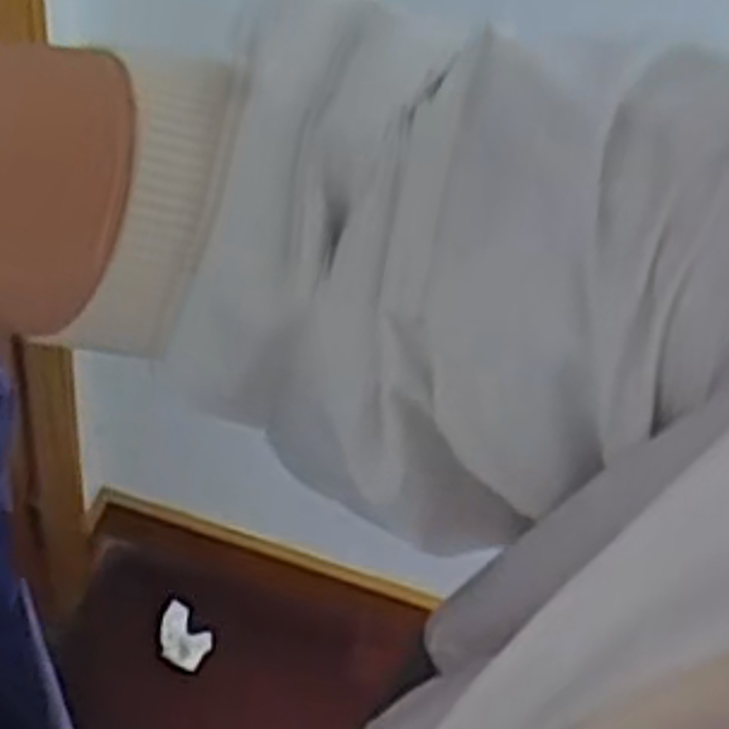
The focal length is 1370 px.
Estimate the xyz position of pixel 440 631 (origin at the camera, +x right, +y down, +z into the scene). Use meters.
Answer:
(0.023, 0.083, 0.436)

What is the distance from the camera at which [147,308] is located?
341 millimetres

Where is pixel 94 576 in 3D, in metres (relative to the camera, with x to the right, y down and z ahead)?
(-0.316, 0.248, 1.596)

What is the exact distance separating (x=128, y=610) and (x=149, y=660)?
6.4 centimetres

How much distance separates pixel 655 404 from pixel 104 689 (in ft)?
4.53

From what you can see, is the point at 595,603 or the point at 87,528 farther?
the point at 87,528

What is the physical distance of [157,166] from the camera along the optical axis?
0.33 metres

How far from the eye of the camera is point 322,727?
5.484ft

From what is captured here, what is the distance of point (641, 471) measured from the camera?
0.32m

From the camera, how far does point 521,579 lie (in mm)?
384

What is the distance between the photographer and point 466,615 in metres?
0.42

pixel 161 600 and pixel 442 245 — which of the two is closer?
pixel 442 245

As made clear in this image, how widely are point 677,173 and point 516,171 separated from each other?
36 mm

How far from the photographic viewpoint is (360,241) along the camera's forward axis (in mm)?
324

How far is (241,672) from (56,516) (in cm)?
30.4

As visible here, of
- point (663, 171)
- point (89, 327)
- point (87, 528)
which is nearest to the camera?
point (663, 171)

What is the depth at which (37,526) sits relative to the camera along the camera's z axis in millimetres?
1545

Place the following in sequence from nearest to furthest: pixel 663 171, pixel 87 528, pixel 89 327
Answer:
pixel 663 171 < pixel 89 327 < pixel 87 528

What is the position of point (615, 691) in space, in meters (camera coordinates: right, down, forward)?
(0.056, 0.073, 0.316)

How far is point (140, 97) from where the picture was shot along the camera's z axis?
327mm

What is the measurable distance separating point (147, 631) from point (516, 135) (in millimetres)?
1382

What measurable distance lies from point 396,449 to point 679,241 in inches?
3.40
